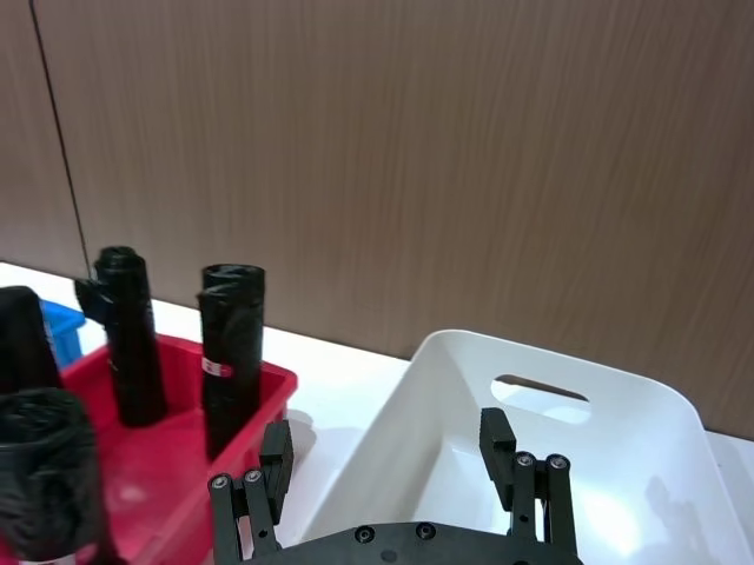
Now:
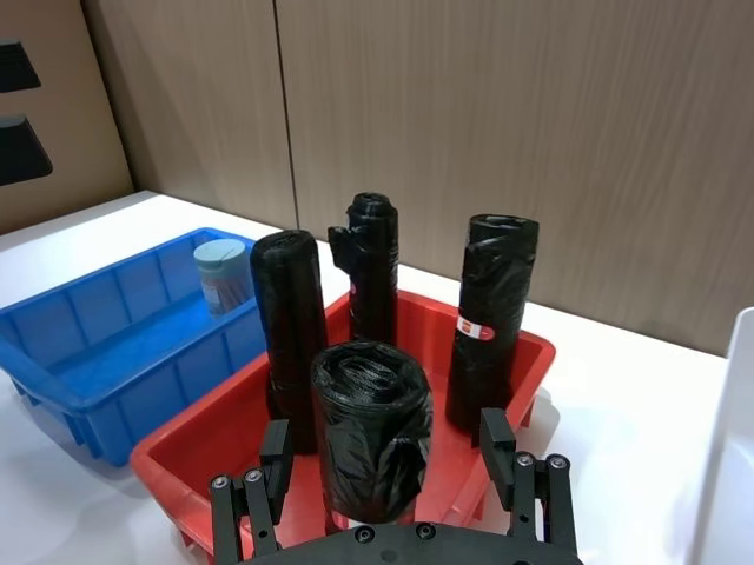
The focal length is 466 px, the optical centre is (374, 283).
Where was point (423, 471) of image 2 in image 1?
[78, 500]
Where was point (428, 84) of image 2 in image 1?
[201, 142]
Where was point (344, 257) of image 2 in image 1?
[94, 308]
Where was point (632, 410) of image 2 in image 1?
hidden
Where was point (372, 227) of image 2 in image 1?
[119, 279]
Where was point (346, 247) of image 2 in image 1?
[93, 299]
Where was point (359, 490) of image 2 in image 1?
[24, 529]
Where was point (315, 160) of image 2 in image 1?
[101, 210]
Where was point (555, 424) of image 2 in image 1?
[311, 445]
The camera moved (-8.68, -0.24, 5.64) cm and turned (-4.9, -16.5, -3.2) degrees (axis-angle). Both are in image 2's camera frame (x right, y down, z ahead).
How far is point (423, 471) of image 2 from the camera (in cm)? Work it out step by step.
Match in image 1: (78, 500)
Lens distortion: small
Without the rotation = (78, 500) rotated by (4.9, 16.5, 3.2) degrees = (239, 419)
Shift in x = 239 - 423 = -184 px
Pixels from centre = 239 - 374 = -135 px
Depth = (focal length * move right - pixels from centre * move ahead) / shift = (466 * (-8.68) - (-135) * 5.64) / (-184) = (-4044.88 - (-761.4)) / (-184) = -3283.48 / (-184) = 17.8 cm
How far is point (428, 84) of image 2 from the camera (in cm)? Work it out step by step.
Match in image 1: (201, 142)
Lens distortion: small
Without the rotation = (201, 142) rotated by (4.9, 16.5, 3.2) degrees = (348, 101)
Shift in x = 348 - 428 = -80 px
Pixels from centre = 348 - 374 = -26 px
Depth = (focal length * move right - pixels from centre * move ahead) / shift = (466 * (-8.68) - (-26) * 5.64) / (-80) = (-4044.88 - (-146.64)) / (-80) = -3898.24 / (-80) = 48.7 cm
